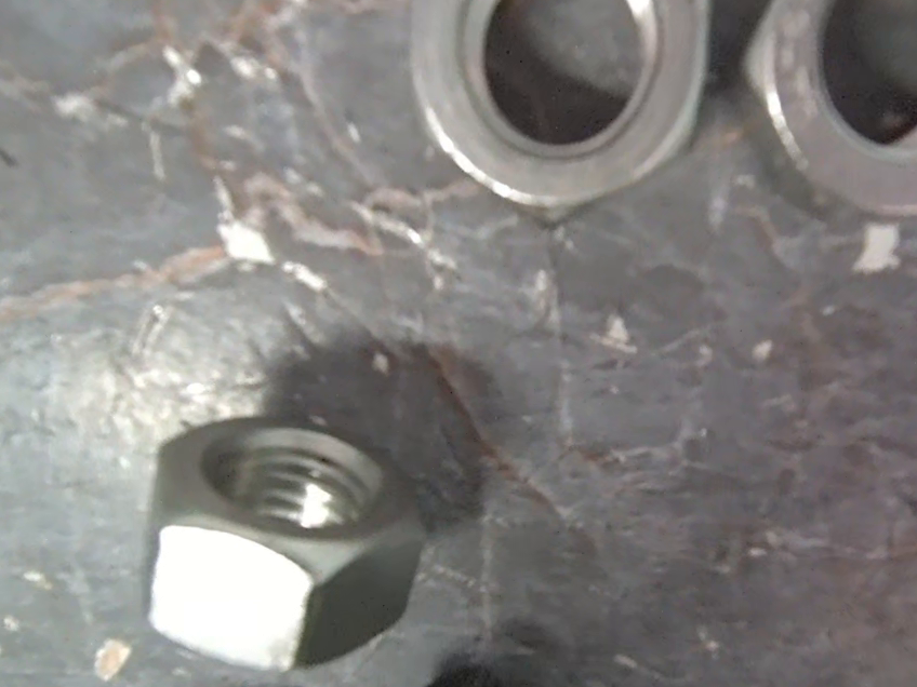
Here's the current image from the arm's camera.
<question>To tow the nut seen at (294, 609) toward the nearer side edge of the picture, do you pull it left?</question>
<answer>Yes</answer>
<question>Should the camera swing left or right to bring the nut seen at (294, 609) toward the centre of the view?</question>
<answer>Left</answer>
